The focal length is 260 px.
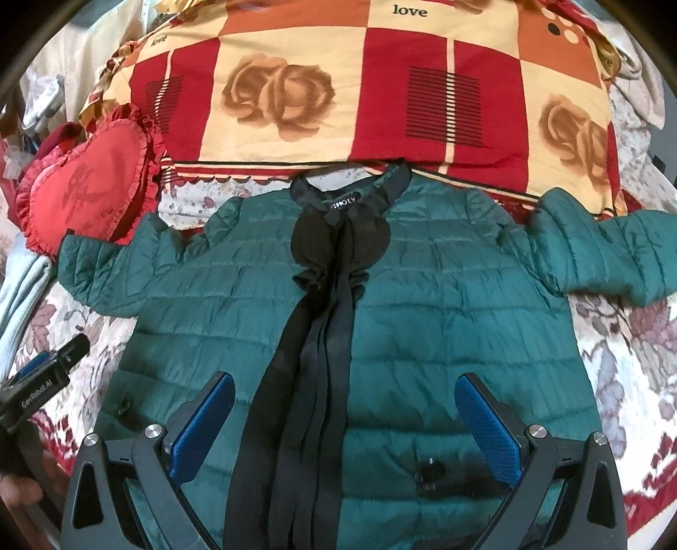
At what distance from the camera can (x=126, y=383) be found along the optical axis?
0.18m

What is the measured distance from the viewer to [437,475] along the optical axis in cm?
11.8

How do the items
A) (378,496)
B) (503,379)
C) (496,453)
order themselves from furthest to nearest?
(503,379), (378,496), (496,453)

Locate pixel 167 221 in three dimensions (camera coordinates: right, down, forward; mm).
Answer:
(-358, -162, 435)

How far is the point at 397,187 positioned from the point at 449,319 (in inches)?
8.56

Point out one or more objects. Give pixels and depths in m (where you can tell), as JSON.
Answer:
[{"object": "green quilted jacket", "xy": [444, 305], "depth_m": 0.198}, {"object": "red-and-cream checked quilt", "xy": [360, 93], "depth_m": 0.302}, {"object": "black ribbon tie", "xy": [313, 339]}]

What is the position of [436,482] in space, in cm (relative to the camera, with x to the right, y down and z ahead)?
(5.5, 10.5, 11.6)

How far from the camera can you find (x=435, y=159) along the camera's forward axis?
31.8 centimetres

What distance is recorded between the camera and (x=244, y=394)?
0.542 ft

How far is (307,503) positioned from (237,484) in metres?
0.04

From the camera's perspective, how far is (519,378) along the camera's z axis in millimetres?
145

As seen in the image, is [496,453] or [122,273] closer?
[496,453]

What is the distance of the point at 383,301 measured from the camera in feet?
0.68

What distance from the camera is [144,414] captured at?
16.3cm

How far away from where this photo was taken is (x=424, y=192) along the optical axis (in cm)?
32.3

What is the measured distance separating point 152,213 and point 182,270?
15.2cm

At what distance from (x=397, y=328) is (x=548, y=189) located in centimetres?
35.7

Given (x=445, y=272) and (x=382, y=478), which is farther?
(x=445, y=272)
